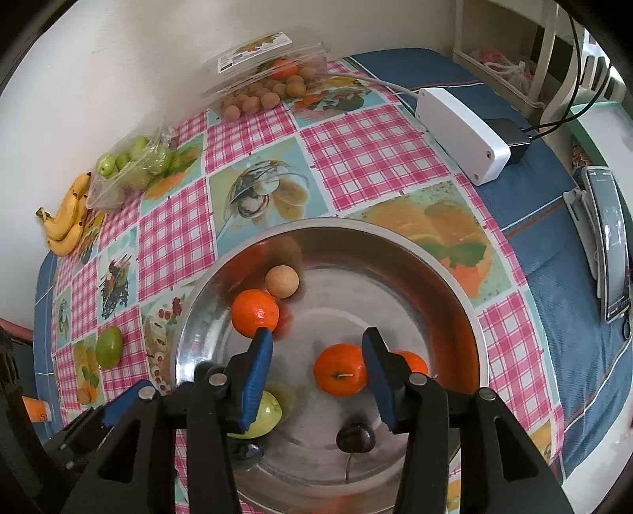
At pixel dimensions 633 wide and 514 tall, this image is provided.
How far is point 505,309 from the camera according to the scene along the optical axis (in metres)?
0.150

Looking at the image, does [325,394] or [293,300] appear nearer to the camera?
[325,394]

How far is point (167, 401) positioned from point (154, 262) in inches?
9.00

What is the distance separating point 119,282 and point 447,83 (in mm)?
551

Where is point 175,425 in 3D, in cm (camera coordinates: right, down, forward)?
(-4.9, 5.4, 6.2)

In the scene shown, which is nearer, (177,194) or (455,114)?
(455,114)

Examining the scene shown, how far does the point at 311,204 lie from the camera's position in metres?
0.216

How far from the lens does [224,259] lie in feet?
0.586

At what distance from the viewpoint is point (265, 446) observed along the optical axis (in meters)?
0.158

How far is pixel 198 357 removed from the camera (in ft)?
0.587

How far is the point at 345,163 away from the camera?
222 mm

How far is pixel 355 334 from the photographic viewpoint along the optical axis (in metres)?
0.174

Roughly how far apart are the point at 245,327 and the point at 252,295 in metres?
0.024

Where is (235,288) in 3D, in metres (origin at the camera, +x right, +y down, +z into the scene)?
(-0.065, 0.014, 0.192)

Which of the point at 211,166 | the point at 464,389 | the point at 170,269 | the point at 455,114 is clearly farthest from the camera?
the point at 211,166

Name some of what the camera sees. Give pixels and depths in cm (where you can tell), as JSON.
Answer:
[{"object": "small tan fruit", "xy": [281, 282], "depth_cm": 17.7}, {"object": "green mango", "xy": [263, 415]}, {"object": "white box", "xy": [463, 135], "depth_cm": 16.8}, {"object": "steel bowl", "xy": [447, 277], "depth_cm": 14.0}, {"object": "phone", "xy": [611, 241]}]

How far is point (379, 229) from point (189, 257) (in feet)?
0.624

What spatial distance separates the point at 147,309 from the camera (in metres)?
0.224
